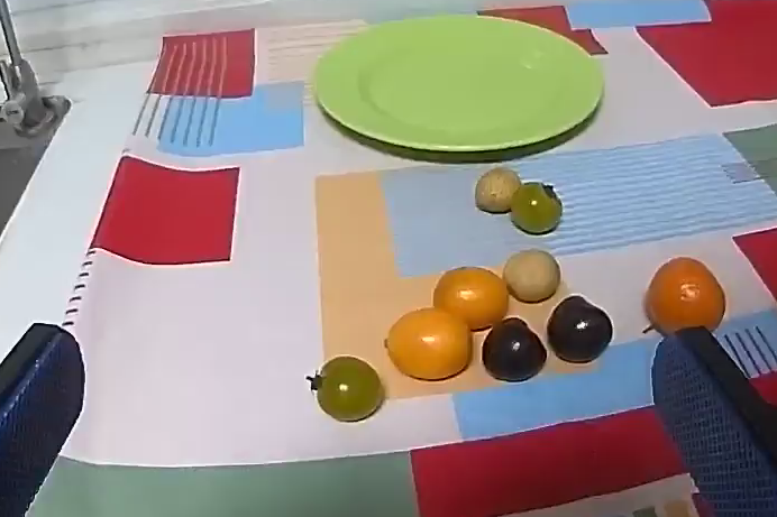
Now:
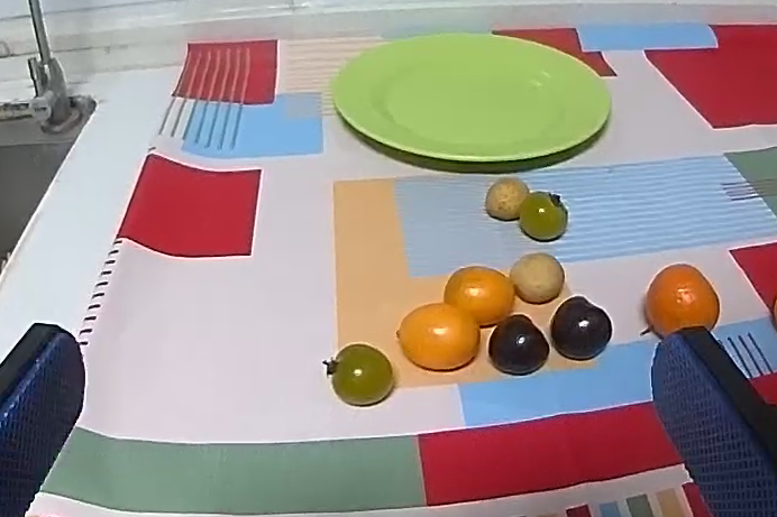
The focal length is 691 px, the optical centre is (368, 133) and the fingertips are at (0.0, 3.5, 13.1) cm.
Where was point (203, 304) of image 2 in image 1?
[184, 315]
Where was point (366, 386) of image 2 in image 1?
[354, 401]
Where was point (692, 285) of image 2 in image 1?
[696, 280]
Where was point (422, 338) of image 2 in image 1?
[412, 346]
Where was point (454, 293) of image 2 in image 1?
[444, 296]
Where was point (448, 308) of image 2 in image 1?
[439, 313]
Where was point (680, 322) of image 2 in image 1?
[684, 320]
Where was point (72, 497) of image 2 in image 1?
out of view
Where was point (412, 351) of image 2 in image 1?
[402, 360]
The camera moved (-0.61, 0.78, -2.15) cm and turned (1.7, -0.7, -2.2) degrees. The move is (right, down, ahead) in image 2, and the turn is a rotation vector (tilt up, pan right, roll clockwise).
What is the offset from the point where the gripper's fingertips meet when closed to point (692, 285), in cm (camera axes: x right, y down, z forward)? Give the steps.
In image 1: (696, 280)
Lens distortion: large, but it mostly cancels out here
Without the rotation = (696, 280) rotated by (-1.7, 0.7, 2.2) degrees = (702, 315)
Shift in y = 315 − 285 = 30 px
Pixels from centre = 315 − 133 = 182 px
Depth = (focal length × move down − pixels from centre × move ahead) / shift = (691 × 0.78 − 182 × (-2.15)) / 30 = (538.98 − (-391.3)) / 30 = 930.28 / 30 = 31.0 cm
Right of the camera ≈ 16.1 cm
Down from the camera ≈ 7.5 cm
From the fingertips = (right, down, depth) − fingertips = (16.1, 7.5, 31.0) − (0.0, 3.5, 13.1) = (16.1, 4.0, 17.9) cm
Between the fingers? no
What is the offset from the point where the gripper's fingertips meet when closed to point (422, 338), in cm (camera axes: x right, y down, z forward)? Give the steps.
In image 1: (412, 346)
Lens distortion: small
Without the rotation = (412, 346) rotated by (-1.7, 0.7, 2.2) degrees = (412, 371)
Shift in y = 371 − 338 = 33 px
Pixels from centre = 371 − 133 = 238 px
Depth = (focal length × move down − pixels from centre × move ahead) / shift = (691 × 0.78 − 238 × (-2.15)) / 33 = (538.98 − (-511.7)) / 33 = 1050.68 / 33 = 31.8 cm
Right of the camera ≈ 2.6 cm
Down from the camera ≈ 9.7 cm
From the fingertips = (right, down, depth) − fingertips = (2.6, 9.7, 31.8) − (0.0, 3.5, 13.1) = (2.6, 6.2, 18.7) cm
Between the fingers? no
